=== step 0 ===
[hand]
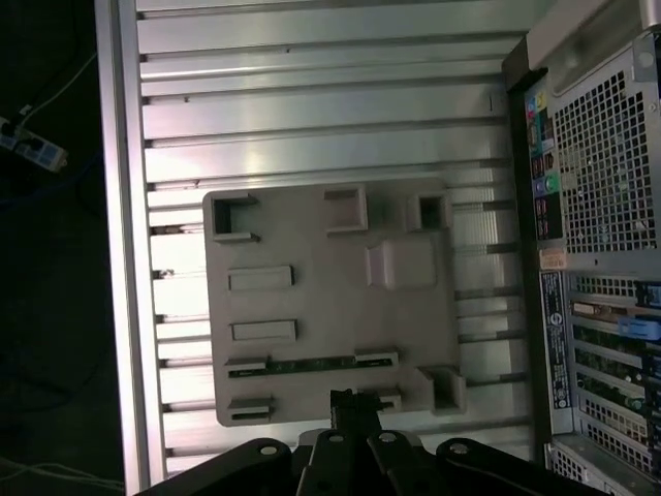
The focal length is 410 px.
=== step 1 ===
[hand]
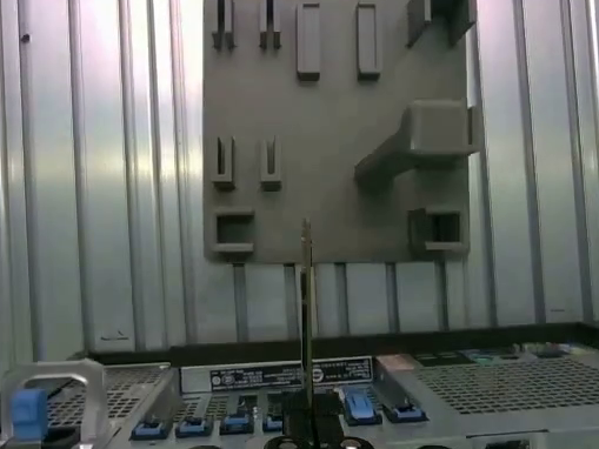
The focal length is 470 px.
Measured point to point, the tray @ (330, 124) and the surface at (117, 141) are 7 inches apart.
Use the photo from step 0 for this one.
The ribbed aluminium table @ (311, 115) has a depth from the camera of 15 inches.
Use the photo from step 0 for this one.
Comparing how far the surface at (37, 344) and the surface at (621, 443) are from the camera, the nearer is the surface at (621, 443).
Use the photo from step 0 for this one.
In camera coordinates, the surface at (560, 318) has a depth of 14 inches.
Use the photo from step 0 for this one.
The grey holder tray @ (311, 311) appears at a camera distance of 14 inches.
